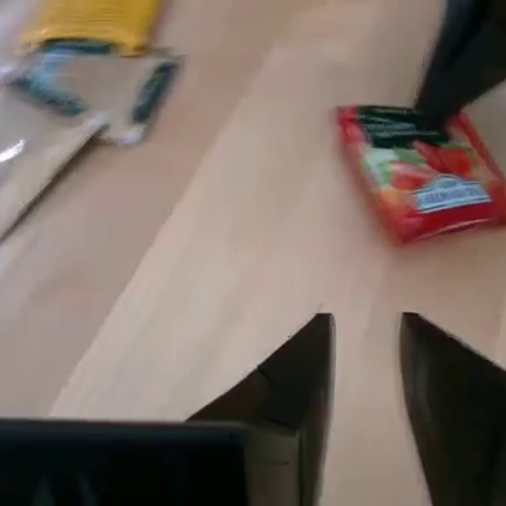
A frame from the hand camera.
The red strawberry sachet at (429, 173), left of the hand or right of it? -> That's right.
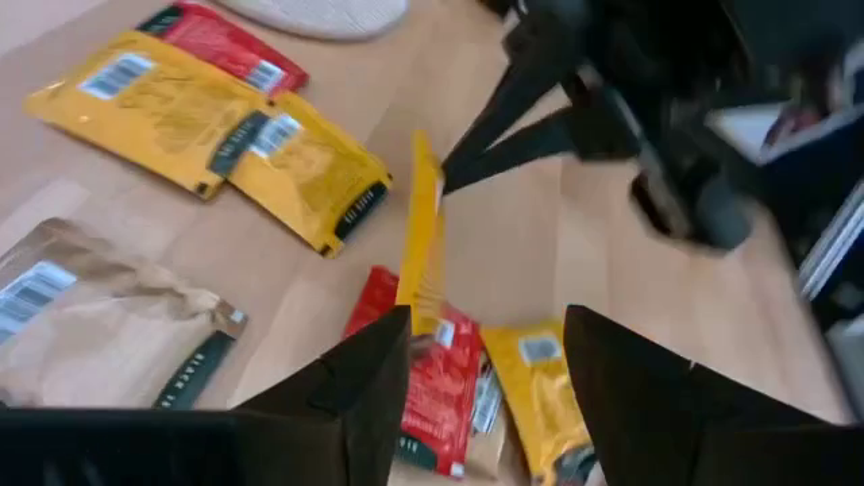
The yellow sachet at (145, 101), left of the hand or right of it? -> That's left.
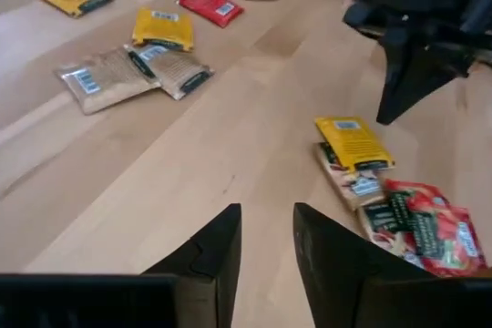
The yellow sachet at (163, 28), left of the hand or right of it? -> That's left.
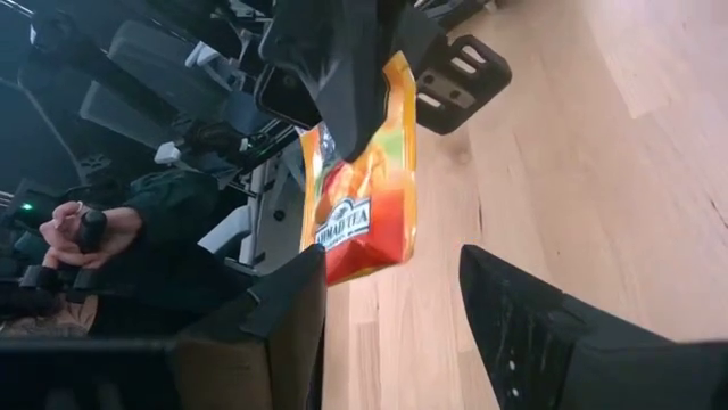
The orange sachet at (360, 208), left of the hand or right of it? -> That's left.
